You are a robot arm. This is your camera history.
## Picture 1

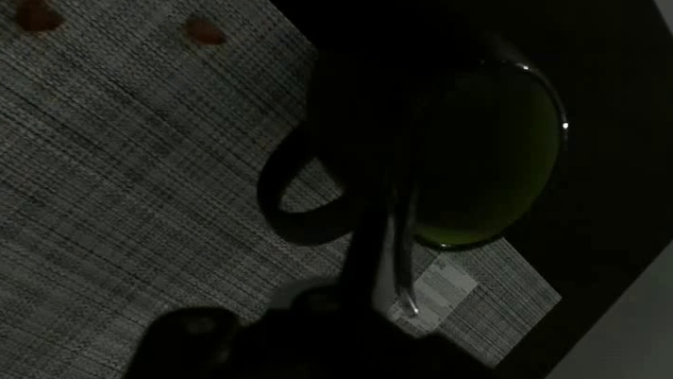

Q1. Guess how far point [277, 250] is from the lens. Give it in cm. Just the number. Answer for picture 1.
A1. 39.7

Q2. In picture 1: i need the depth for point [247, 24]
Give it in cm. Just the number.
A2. 33.3

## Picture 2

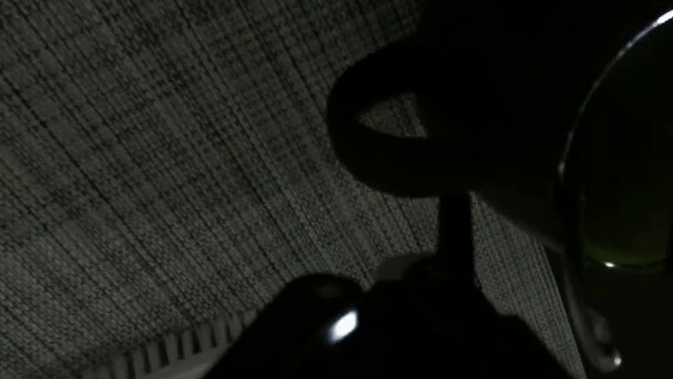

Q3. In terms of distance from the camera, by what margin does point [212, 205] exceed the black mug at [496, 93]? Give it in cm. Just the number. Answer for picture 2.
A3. 8.2

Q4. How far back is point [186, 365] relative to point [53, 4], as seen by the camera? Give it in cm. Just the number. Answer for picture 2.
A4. 5.2

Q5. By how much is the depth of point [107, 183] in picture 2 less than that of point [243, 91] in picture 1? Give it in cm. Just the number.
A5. 9.2

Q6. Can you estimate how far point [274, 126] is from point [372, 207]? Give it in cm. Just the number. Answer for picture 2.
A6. 5.7

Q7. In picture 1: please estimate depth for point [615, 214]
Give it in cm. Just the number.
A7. 47.9

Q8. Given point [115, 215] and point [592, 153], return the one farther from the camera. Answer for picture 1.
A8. point [592, 153]

